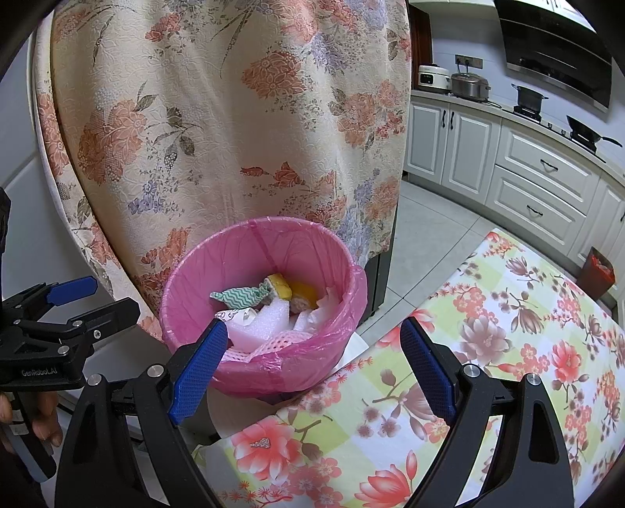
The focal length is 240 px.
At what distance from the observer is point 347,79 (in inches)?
13.02

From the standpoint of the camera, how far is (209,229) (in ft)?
1.150

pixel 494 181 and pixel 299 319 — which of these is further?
pixel 494 181

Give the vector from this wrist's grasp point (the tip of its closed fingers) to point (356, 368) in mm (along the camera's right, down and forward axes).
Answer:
(47, 87, 119)

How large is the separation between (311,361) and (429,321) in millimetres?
176

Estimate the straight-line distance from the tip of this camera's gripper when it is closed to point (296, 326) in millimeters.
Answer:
231

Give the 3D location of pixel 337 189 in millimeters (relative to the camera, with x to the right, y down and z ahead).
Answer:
(41, -120, 410)

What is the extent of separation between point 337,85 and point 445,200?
1.618 meters

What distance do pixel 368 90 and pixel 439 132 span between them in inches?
55.00

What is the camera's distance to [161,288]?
288 millimetres

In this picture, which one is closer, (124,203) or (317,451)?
(317,451)

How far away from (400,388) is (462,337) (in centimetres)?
10.6

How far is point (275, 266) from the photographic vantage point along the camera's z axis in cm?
40.7

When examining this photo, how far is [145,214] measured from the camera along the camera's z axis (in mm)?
239

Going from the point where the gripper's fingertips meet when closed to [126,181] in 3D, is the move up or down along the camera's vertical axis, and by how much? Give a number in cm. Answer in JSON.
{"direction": "up", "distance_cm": 12.5}

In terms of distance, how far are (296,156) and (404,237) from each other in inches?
46.07

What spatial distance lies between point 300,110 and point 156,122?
19.2cm

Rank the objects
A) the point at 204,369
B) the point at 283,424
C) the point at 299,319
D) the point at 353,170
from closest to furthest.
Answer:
the point at 204,369, the point at 283,424, the point at 299,319, the point at 353,170

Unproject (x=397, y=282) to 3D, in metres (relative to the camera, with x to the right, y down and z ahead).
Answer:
(0.403, 0.118, 1.113)

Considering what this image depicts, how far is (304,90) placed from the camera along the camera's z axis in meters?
0.271

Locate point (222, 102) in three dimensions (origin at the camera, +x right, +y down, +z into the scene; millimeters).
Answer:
(-124, -210, 260)

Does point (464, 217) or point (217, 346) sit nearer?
point (217, 346)

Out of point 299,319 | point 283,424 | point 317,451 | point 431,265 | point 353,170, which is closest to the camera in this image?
point 317,451

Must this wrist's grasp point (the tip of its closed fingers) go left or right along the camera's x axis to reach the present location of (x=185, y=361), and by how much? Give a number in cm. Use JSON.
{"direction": "left", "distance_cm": 5.0}

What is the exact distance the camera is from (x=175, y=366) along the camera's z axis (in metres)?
0.074

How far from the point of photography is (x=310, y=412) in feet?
0.709

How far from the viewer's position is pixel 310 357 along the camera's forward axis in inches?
7.38
